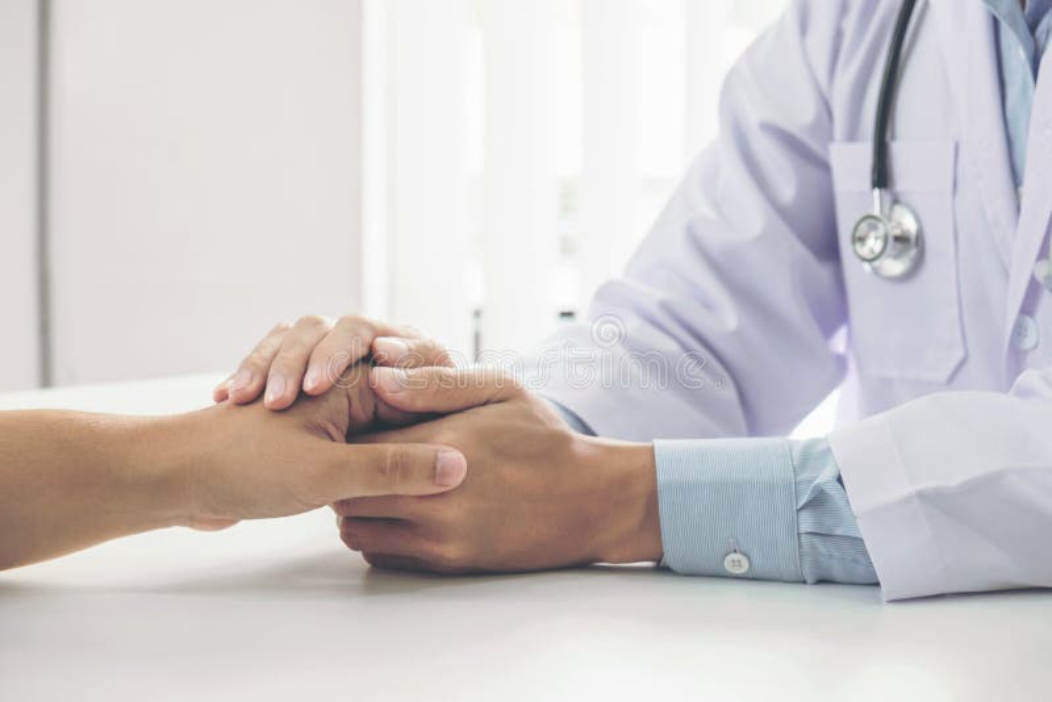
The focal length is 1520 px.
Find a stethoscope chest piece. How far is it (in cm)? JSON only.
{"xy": [888, 239], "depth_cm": 93.6}
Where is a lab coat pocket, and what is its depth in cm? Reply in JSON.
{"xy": [917, 299], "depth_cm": 94.6}
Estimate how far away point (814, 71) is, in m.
1.007
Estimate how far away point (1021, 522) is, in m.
0.675
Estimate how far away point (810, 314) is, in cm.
102.2
